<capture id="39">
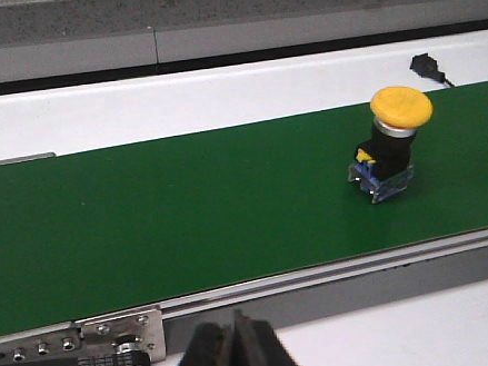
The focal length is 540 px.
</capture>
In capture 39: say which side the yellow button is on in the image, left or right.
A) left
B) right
B

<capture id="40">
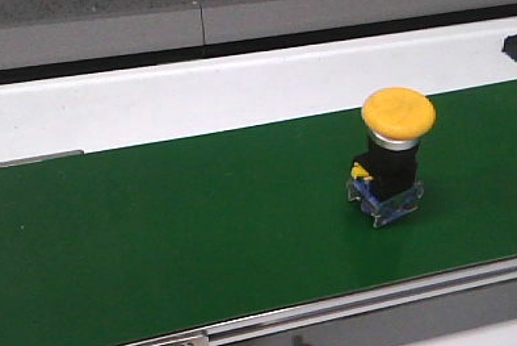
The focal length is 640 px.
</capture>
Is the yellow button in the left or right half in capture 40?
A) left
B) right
B

